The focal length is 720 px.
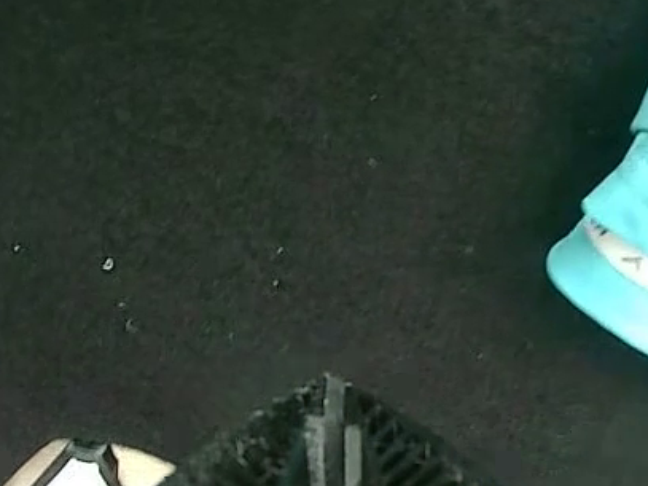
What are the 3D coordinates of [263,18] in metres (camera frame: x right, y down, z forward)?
(-0.016, -0.061, 0.202)

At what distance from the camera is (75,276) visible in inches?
9.37

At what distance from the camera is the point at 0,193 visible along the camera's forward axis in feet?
0.754

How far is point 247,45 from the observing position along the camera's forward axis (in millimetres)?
205

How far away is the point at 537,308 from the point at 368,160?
2.82 inches

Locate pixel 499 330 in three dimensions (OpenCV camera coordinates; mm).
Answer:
(57, 28, 230)

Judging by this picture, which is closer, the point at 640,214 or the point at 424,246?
the point at 640,214

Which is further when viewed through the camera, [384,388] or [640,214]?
[384,388]

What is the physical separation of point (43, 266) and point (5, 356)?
0.039 metres

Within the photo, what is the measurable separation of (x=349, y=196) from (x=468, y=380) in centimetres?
7.5

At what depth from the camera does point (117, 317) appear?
0.795 feet

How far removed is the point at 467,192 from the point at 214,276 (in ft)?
0.276

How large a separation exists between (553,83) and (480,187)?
3.5 centimetres

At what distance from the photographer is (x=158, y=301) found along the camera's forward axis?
239 millimetres

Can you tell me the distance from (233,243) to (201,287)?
0.020 metres

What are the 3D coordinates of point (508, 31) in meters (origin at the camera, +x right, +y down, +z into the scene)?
(0.050, -0.057, 0.196)

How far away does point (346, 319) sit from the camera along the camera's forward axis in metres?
0.234

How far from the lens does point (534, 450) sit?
0.806ft

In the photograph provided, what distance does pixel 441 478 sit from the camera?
10.3cm

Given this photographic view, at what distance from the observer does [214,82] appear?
0.210 metres
